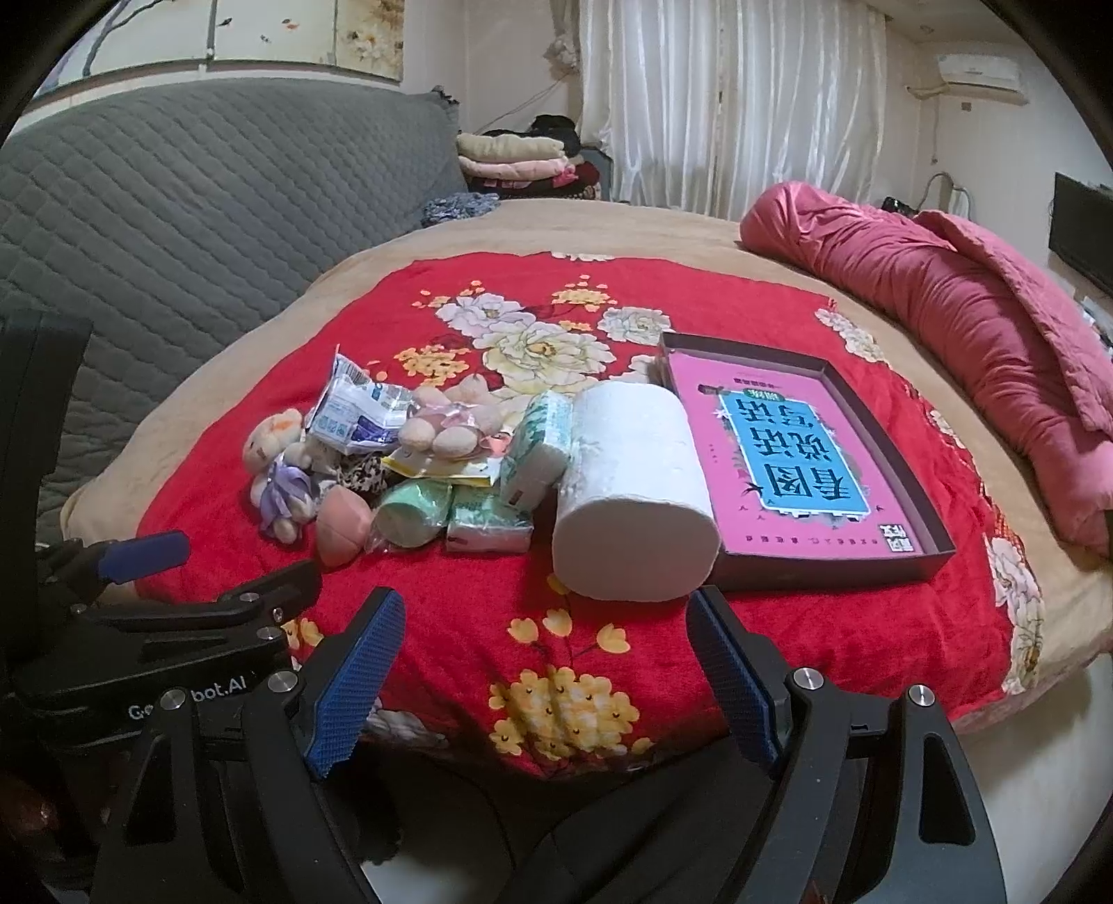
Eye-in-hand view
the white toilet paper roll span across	0.078 m.
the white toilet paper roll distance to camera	0.209 m.
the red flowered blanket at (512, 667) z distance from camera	0.219 m.
